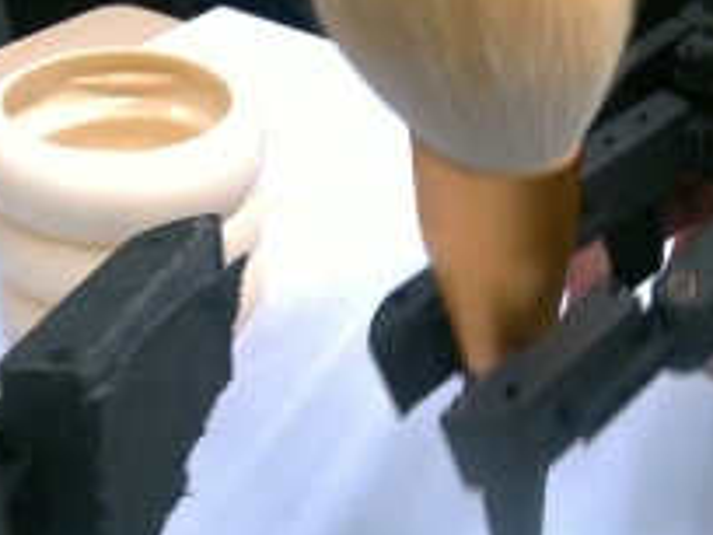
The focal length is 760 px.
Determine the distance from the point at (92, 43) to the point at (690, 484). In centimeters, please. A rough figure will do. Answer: 49 cm.
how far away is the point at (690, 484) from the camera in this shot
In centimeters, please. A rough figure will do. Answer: 29 cm.
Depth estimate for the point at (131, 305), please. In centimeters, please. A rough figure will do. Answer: 8 cm.
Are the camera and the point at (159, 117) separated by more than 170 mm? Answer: Yes.
